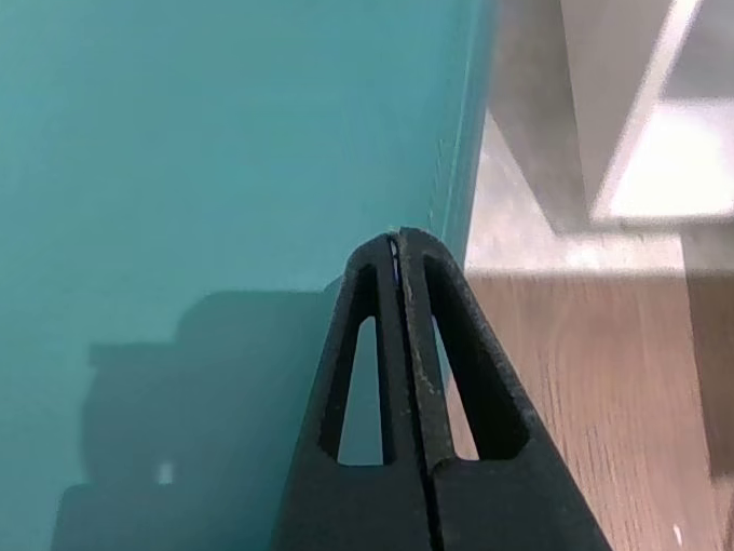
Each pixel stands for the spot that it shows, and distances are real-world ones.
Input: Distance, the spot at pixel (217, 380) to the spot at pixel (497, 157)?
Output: Around 79.4 cm
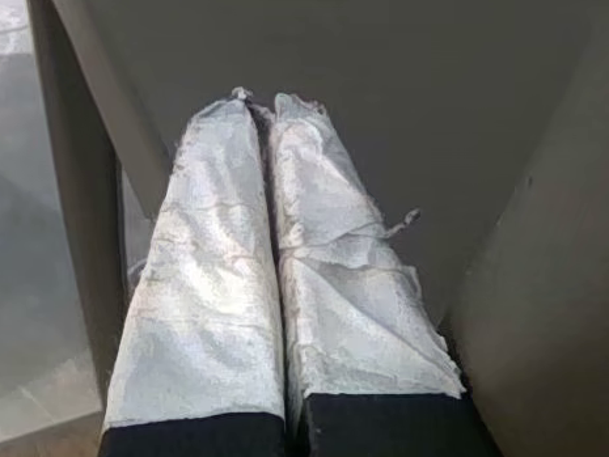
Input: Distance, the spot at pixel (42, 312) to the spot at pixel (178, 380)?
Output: Around 83.0 cm
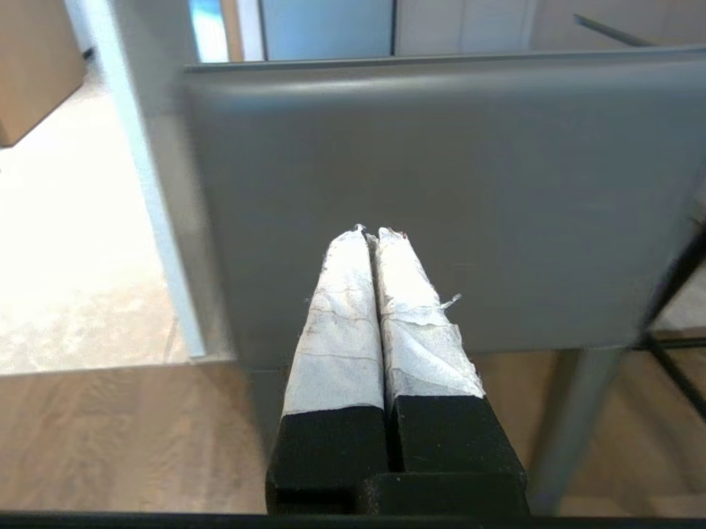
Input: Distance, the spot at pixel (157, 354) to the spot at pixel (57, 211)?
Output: Around 91.6 cm
